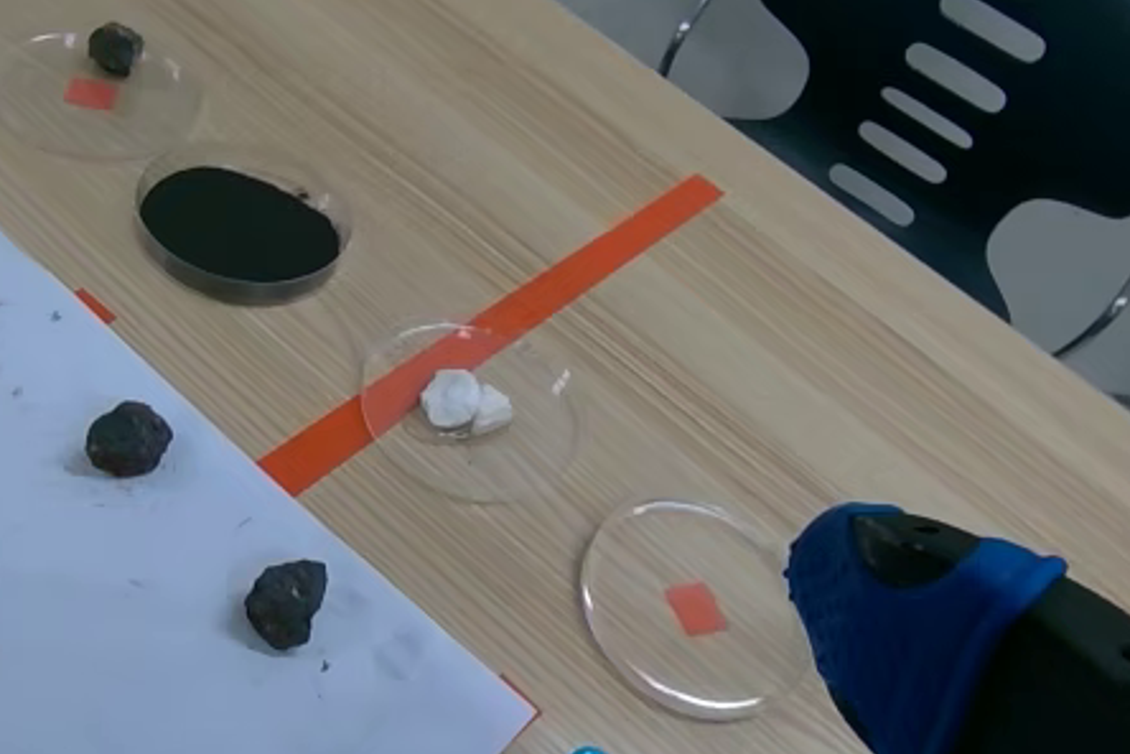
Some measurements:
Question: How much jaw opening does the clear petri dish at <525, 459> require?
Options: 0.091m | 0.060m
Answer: 0.091m

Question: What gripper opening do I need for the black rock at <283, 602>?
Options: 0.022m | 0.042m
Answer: 0.022m

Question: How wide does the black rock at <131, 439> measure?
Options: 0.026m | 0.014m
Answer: 0.026m

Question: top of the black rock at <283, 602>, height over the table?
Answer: 0.018m

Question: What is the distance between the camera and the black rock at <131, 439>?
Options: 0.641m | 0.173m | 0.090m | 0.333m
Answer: 0.333m

